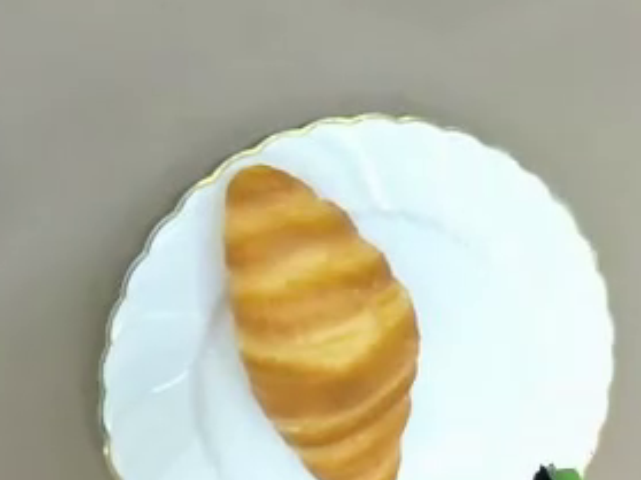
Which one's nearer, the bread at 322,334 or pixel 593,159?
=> the bread at 322,334
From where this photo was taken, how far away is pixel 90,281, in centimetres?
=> 32.2 cm
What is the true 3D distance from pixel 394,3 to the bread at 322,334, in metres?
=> 0.141 m
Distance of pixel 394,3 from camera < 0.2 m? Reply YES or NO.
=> NO
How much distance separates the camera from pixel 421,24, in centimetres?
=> 34.0 cm
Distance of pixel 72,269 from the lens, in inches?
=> 12.6 in
